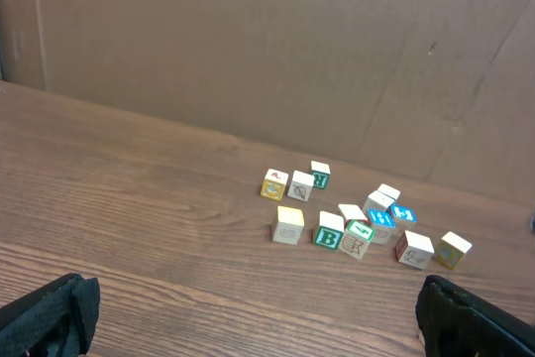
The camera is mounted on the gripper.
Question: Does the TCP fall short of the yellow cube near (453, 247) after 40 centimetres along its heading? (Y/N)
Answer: N

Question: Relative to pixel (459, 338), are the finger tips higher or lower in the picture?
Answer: higher

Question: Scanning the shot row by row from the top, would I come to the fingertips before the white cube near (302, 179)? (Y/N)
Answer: N

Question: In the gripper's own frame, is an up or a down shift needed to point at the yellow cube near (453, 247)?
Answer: down

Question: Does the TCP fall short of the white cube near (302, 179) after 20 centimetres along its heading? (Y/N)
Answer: Y

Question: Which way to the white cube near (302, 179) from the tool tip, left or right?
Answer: right

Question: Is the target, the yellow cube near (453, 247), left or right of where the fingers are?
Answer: right

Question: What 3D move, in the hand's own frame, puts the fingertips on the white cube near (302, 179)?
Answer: 8.0 centimetres right, then 13.1 centimetres down, then 34.4 centimetres forward

